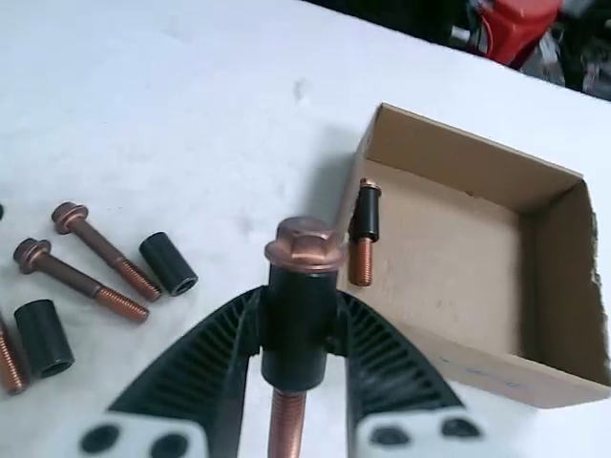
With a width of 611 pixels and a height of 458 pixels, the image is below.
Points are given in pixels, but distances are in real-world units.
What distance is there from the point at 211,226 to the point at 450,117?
21.6 centimetres

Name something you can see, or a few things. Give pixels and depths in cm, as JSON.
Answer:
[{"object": "cardboard box", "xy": [474, 153], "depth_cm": 28.0}]

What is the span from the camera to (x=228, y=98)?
0.316 meters

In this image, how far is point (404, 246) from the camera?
0.882 ft

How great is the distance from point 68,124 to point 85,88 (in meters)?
0.034

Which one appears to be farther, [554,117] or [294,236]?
[554,117]

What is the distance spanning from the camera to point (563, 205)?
0.284 metres

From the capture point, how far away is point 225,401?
86 millimetres

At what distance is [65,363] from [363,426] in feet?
0.564

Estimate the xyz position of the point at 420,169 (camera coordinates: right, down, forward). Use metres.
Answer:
(0.082, -0.038, 0.297)

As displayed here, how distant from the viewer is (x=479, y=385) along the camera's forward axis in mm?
228

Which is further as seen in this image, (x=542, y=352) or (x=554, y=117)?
(x=554, y=117)

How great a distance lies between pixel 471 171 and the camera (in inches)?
11.40

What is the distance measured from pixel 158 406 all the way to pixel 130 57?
301 mm

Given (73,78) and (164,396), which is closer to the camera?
(164,396)

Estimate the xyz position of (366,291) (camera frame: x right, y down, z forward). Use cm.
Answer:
(3.8, 3.9, 25.0)

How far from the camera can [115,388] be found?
207mm

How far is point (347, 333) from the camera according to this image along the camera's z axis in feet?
0.358
